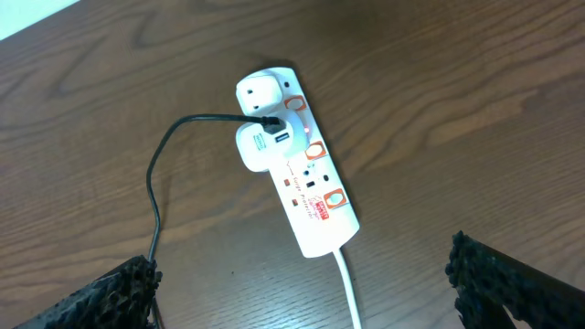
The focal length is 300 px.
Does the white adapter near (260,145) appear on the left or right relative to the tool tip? Going by the photo, left.
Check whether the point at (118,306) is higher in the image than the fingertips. No.
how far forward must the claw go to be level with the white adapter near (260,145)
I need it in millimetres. 202 mm along the approach axis.
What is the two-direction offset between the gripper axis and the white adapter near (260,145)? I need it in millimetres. Move 30 mm to the left and 35 mm down.
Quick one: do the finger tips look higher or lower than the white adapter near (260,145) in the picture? The finger tips are lower in the picture.
